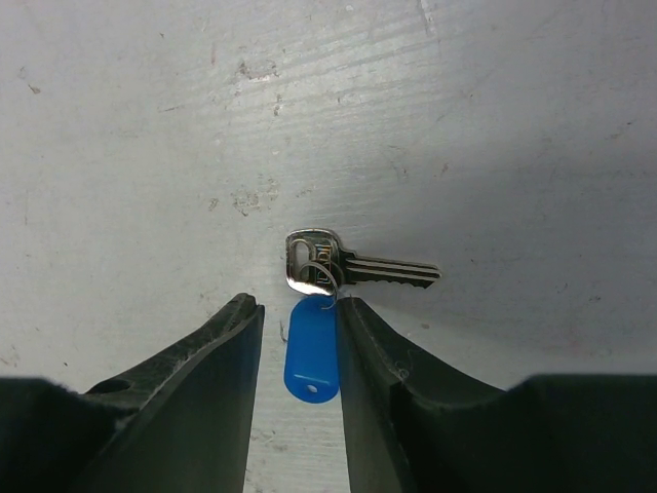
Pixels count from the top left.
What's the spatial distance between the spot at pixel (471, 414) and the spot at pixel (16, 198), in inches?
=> About 8.6 inches
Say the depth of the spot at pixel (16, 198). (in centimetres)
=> About 19.3 centimetres
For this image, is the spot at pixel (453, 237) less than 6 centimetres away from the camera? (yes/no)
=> No
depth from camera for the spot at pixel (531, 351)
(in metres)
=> About 0.148 metres
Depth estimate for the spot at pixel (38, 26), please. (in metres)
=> About 0.158 metres
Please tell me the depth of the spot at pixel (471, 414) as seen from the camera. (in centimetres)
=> About 4.2 centimetres
